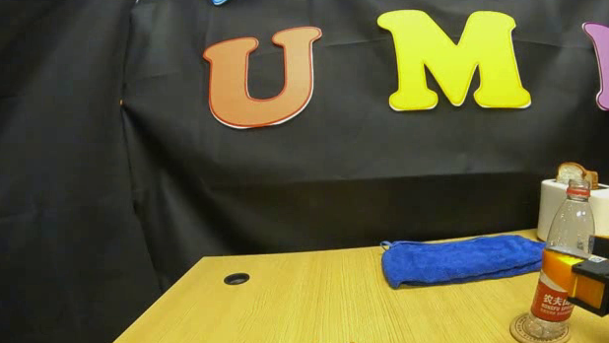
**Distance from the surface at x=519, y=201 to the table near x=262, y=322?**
63.7 cm

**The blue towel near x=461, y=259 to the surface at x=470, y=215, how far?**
19.0 cm

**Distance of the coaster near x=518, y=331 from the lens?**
27.8 cm

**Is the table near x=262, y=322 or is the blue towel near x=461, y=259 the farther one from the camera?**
the blue towel

